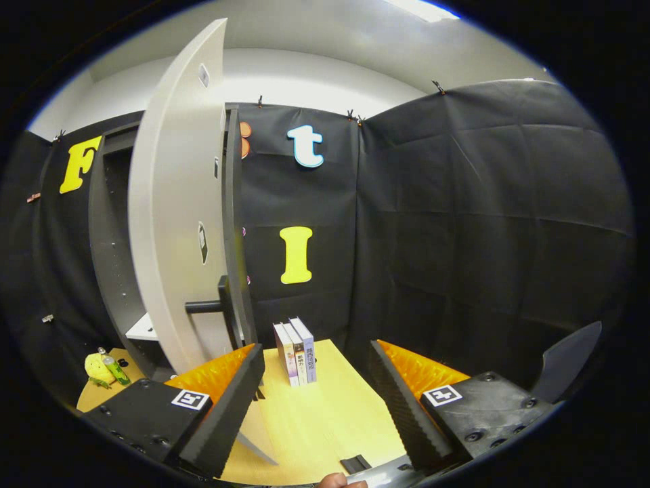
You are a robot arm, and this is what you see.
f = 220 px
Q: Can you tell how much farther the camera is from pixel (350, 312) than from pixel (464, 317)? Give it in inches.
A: 21.3
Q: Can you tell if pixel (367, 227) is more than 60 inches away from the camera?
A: No
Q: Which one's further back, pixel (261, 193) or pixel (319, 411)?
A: pixel (261, 193)
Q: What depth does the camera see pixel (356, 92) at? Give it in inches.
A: 42.9
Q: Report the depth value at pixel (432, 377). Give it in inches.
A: 3.3
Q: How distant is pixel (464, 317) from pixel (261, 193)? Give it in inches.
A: 40.6
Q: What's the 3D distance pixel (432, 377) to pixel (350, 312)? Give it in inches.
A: 46.9
